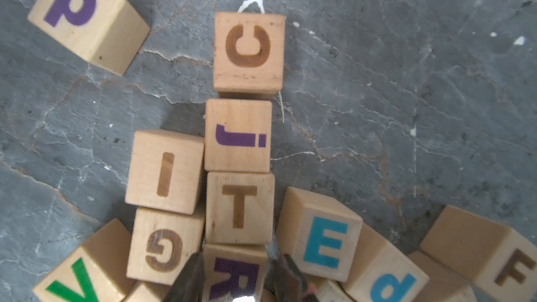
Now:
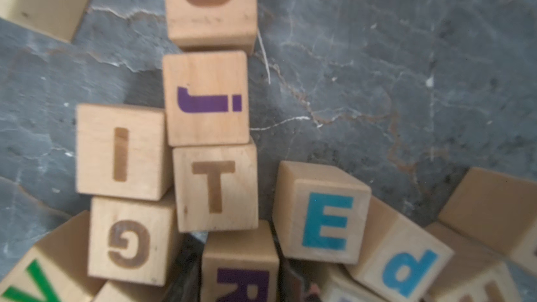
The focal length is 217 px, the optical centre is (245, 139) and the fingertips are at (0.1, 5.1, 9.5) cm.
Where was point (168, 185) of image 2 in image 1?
[199, 202]
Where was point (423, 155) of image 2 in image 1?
[407, 191]
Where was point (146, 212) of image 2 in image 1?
[180, 224]
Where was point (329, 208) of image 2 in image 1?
[327, 231]
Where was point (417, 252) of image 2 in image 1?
[400, 275]
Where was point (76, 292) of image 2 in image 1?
[111, 290]
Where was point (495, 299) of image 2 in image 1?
out of view
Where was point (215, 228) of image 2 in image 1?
[236, 241]
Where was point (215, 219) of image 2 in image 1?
[237, 234]
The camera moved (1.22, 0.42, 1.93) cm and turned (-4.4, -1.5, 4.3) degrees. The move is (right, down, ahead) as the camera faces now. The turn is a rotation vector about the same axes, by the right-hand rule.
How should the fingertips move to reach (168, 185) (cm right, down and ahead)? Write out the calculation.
Match in image 1: (199, 202)
Lens distortion: small
With the camera's turn undone = (199, 202) rotated by (4.4, 1.5, -4.3) degrees = (210, 187)
Disparity in x = 210 - 168 = 42 px
Pixels from centre = 210 - 245 = -35 px
Depth = (focal length · move right - pixels from centre · move ahead) / disparity = (217 · 1.22 - (-35) · 1.93) / 42 = (264.74 - (-67.55)) / 42 = 332.29 / 42 = 7.9 cm
Right of the camera = (x - centre x) · depth / focal length = (168 - 245) · 7.9 / 217 = -2.8 cm
Down from the camera = (y - centre y) · depth / focal length = (185 - 139) · 7.9 / 217 = 1.7 cm
Offset = (right, down, depth) - fingertips = (-2.8, 1.7, 7.9) - (0.1, 5.1, 9.5) = (-2.9, -3.4, -1.6) cm
If I closed now, would that point be between the fingertips? no
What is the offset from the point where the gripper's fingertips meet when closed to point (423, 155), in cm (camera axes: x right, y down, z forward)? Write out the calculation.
Match in image 1: (407, 191)
Lens distortion: small
With the camera's turn undone = (407, 191) rotated by (4.4, 1.5, -4.3) degrees = (417, 162)
Disparity in y = 162 - 155 = 7 px, too small to triangulate
Depth by eye ≈ 10.7 cm
Right of the camera = (x - centre x) · depth / focal length = (423 - 245) · 10.7 / 217 = 8.8 cm
Down from the camera = (y - centre y) · depth / focal length = (155 - 139) · 10.7 / 217 = 0.8 cm
Offset = (right, down, depth) - fingertips = (8.8, 0.8, 10.7) - (0.1, 5.1, 9.5) = (8.7, -4.3, 1.2) cm
If I closed now, would that point be between the fingertips? no
